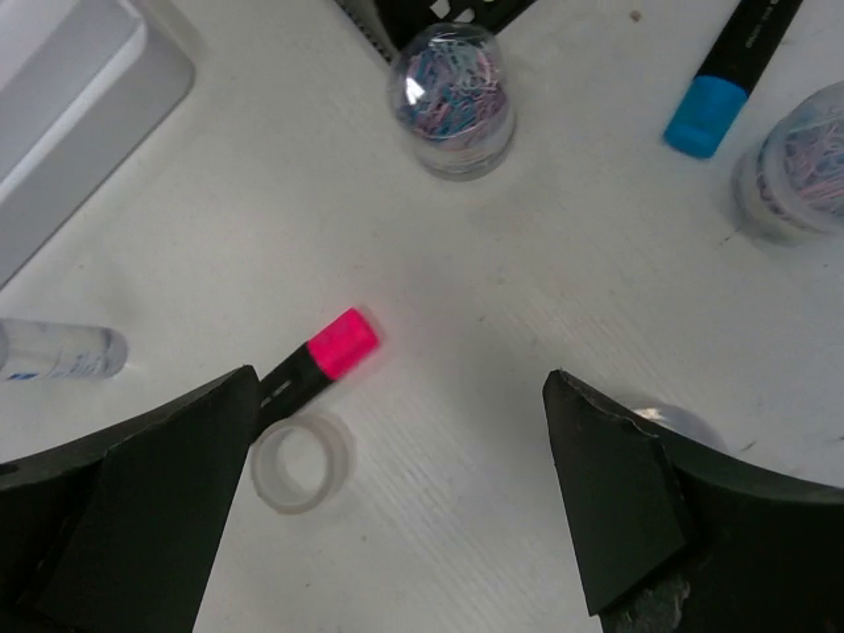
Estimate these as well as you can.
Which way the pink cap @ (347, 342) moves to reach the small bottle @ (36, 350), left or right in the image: left.
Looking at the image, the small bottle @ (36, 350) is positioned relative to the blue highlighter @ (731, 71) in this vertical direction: down.
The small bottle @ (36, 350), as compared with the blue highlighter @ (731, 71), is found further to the left in the image.
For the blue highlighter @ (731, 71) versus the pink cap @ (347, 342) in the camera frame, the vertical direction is up.
